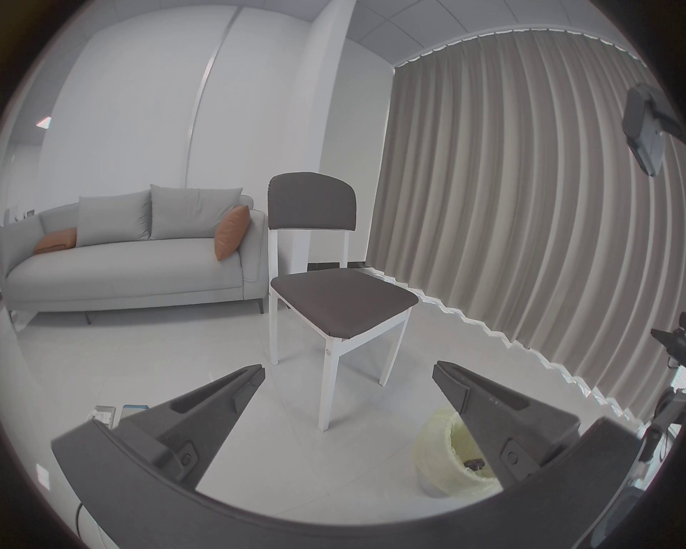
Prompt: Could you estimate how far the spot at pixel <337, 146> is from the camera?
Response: 174.7cm.

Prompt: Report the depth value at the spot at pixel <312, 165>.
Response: 101.0cm.

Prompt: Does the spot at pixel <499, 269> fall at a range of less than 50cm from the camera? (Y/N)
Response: N.

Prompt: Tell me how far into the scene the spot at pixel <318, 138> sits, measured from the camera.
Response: 96.0cm.

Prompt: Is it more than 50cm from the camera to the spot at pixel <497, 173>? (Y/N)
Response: Y.

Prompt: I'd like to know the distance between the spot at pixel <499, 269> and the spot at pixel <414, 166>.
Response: 131.5cm.

